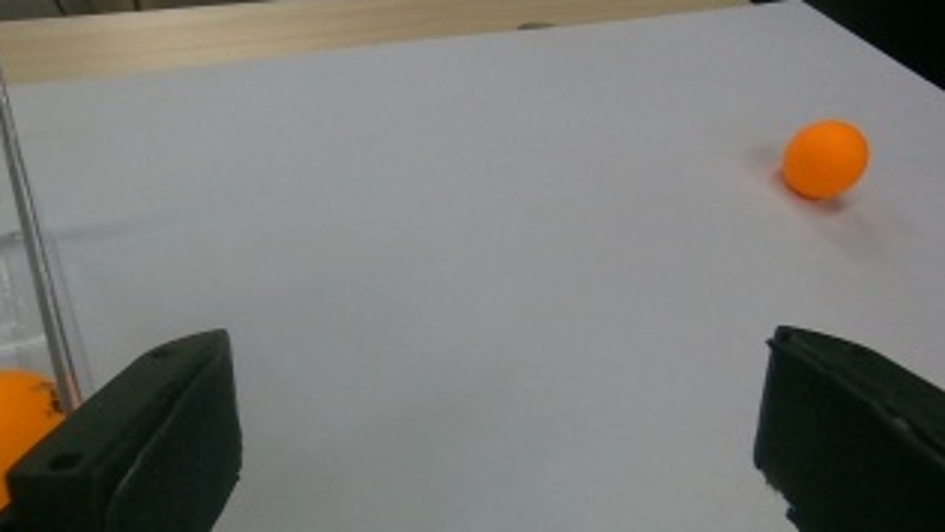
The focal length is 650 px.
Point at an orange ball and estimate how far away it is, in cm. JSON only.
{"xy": [826, 150], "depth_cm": 33.1}
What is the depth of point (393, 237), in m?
0.278
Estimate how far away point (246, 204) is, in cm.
27.5
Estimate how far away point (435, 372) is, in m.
0.237
